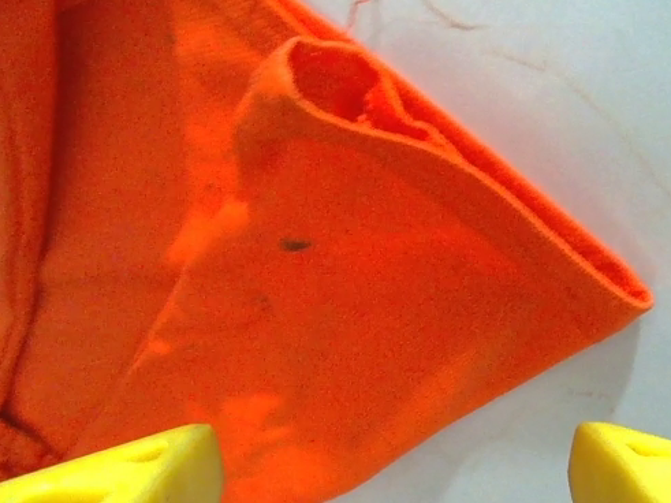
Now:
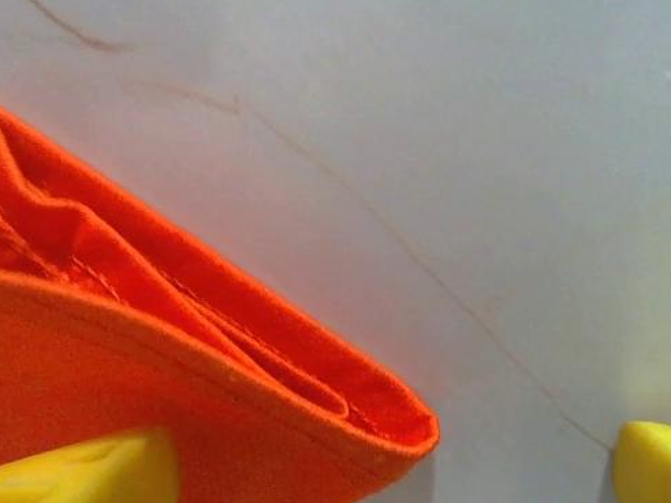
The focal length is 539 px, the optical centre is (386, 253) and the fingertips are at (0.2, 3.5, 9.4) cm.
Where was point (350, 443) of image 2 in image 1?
[593, 289]
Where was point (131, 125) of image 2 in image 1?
[469, 76]
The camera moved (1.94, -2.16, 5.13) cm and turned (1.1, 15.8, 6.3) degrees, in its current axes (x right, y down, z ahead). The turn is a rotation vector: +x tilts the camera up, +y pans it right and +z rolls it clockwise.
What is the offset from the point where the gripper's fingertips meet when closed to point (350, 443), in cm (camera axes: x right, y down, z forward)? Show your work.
Match in image 1: (593, 289)
Lens distortion: small
Corrected for the turn = (593, 289) rotated by (-1.1, -15.8, -6.3) degrees = (439, 283)
Shift in y = 283 - 443 = -160 px
Pixels from centre = 283 - 253 = 30 px
Depth = (focal length * move down - pixels from centre * move ahead) / shift = (539 * (-2.16) - 30 * 5.13) / (-160) = (-1164.24 - 153.9) / (-160) = -1318.14 / (-160) = 8.2 cm
Right of the camera = (x - centre x) * depth / focal length = (350 - 386) * 8.2 / 539 = -0.5 cm
Down from the camera = (y - centre y) * depth / focal length = (443 - 253) * 8.2 / 539 = 2.9 cm
From the fingertips = (right, down, depth) - fingertips = (-0.5, 2.9, 8.2) - (0.2, 3.5, 9.4) = (-0.7, -0.6, -1.2) cm
Between the fingers? maybe
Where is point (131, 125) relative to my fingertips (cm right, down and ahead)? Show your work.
Match in image 1: (469, 76)
Lens distortion: small
Corrected for the turn = (469, 76) rotated by (-1.1, -15.8, -6.3) degrees = (300, 88)
Shift in x = 300 - 131 = 169 px
Pixels from centre = 300 - 386 = -86 px
Depth = (focal length * move right - pixels from centre * move ahead) / shift = (539 * 1.94 - (-86) * 5.13) / 169 = (1045.66 - (-441.18)) / 169 = 1486.84 / 169 = 8.8 cm
Right of the camera = (x - centre x) * depth / focal length = (131 - 386) * 8.8 / 539 = -4.2 cm
Down from the camera = (y - centre y) * depth / focal length = (125 - 253) * 8.8 / 539 = -2.1 cm
From the fingertips = (right, down, depth) - fingertips = (-4.2, -2.1, 8.8) - (0.2, 3.5, 9.4) = (-4.4, -5.6, -0.6) cm
Between the fingers? no
